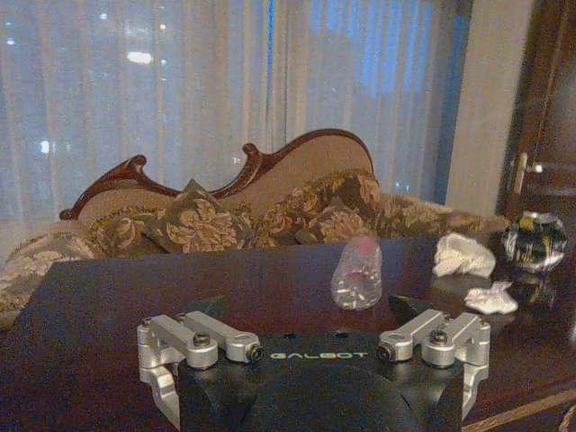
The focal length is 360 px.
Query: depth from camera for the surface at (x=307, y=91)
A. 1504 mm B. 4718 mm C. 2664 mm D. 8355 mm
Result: C. 2664 mm
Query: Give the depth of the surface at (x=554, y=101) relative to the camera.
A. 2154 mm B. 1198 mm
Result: A. 2154 mm
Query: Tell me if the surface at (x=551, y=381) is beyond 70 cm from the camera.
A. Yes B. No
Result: B. No
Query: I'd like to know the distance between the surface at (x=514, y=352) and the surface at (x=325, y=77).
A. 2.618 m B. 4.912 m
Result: A. 2.618 m
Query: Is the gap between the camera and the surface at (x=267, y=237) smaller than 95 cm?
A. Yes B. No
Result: B. No
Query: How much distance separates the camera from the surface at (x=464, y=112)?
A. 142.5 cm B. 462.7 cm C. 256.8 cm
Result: C. 256.8 cm
